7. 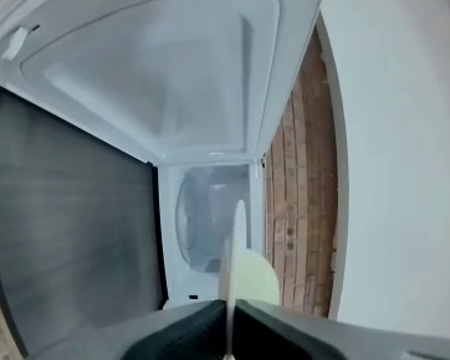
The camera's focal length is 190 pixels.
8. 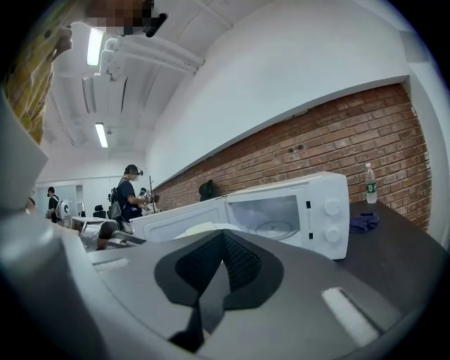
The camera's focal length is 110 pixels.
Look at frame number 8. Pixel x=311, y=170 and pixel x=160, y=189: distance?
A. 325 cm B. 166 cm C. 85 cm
A. 325 cm
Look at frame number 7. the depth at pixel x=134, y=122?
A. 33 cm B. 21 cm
B. 21 cm
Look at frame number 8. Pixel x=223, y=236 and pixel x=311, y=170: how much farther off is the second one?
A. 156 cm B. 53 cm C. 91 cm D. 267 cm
B. 53 cm
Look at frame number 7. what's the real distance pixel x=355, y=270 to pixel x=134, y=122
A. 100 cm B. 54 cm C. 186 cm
A. 100 cm
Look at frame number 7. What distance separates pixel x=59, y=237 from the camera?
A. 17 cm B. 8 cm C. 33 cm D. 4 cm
A. 17 cm
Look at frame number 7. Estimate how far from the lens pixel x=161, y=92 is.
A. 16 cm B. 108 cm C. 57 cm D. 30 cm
A. 16 cm
